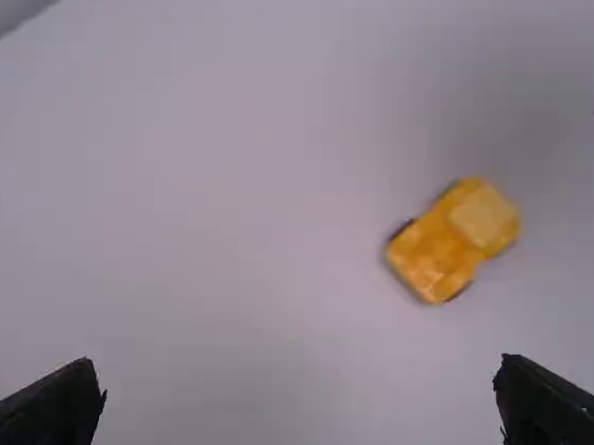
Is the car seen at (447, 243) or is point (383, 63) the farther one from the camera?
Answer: Point (383, 63)
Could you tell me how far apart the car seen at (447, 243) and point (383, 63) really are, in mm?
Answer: 172 mm
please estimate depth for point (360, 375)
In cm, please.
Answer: 28.9 cm
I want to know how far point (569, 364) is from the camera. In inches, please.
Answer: 11.6 in
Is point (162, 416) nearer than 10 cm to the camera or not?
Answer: No
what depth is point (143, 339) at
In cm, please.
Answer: 29.3 cm
